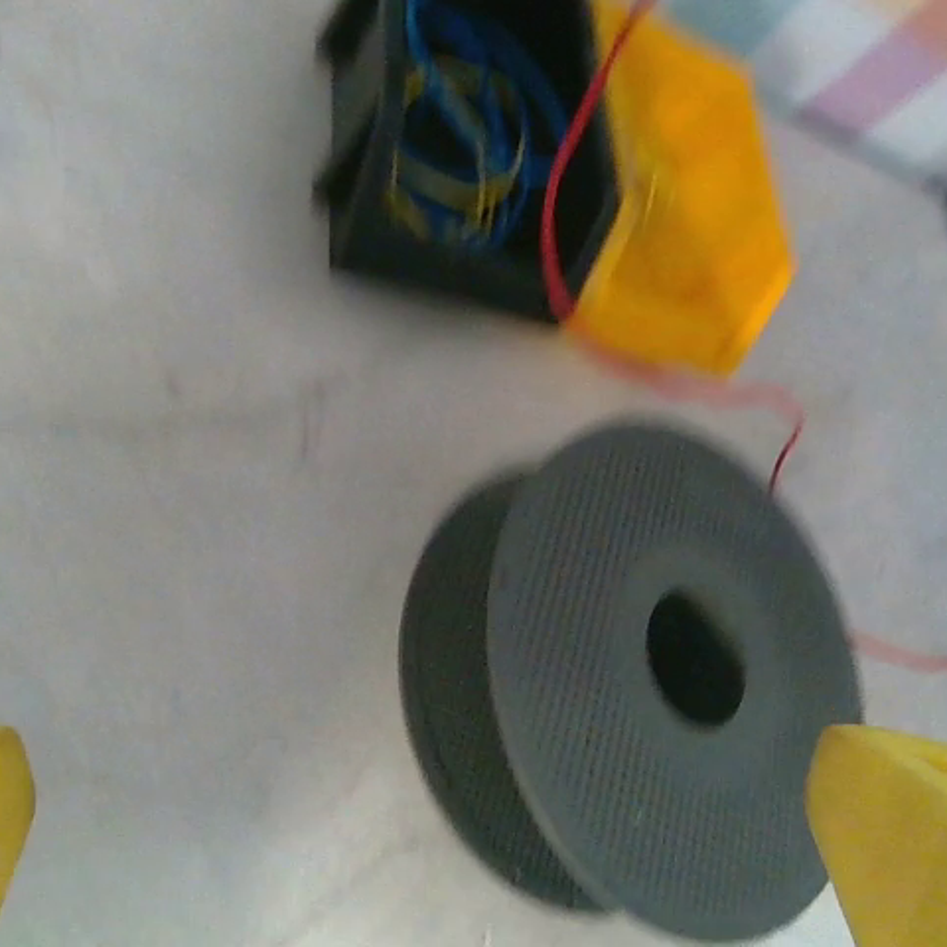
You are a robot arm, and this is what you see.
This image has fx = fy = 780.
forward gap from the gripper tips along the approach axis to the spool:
5.5 in.
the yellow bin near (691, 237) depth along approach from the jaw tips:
16.0 in.
